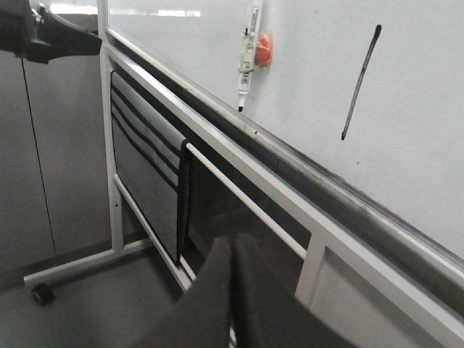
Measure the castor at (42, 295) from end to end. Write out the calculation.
Actual span ≈ 6.4 cm
Edge pixels: (37, 285), (47, 303)
Span in pixels = √((47 − 37)² + (303 − 285)²) = 21 px
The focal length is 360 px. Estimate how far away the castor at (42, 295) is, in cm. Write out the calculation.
Distance = focal length × actual span / span in pixels = 360 × 6.4 / 21 = 109.7 cm
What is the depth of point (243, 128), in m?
0.43
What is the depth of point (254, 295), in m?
0.08
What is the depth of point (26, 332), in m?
1.04
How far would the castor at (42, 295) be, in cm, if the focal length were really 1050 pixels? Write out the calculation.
Distance = focal length × actual span / span in pixels = 1050 × 6.4 / 21 = 320.0 cm
